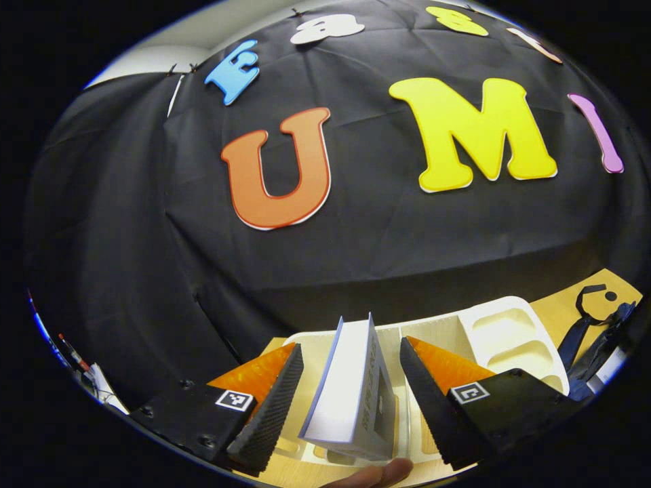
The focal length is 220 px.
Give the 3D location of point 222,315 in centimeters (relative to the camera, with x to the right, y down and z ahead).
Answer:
(-34.4, 26.3, 61.6)

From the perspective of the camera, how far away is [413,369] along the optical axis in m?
0.097

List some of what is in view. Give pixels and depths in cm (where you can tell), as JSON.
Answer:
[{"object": "book", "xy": [348, 394]}, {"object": "bookshelf", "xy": [504, 333], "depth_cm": 17.4}]

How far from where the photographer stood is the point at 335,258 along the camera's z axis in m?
0.448

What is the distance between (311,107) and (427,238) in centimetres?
41.4

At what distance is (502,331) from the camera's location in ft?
0.582

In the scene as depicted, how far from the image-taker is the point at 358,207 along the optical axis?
41.6 centimetres

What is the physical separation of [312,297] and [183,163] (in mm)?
589

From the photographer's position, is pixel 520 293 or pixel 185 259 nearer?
pixel 520 293

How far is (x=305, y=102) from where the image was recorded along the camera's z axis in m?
0.396

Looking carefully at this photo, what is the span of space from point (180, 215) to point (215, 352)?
51.7cm

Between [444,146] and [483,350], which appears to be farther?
[444,146]

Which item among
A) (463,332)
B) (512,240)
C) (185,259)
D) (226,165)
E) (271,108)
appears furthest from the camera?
(185,259)

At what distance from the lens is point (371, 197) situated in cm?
40.5

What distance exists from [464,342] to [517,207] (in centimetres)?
32.9

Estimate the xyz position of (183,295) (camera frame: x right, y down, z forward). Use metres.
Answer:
(-0.456, 0.181, 0.556)

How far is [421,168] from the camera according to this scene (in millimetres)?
361

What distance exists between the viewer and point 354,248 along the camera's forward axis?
1.421 feet
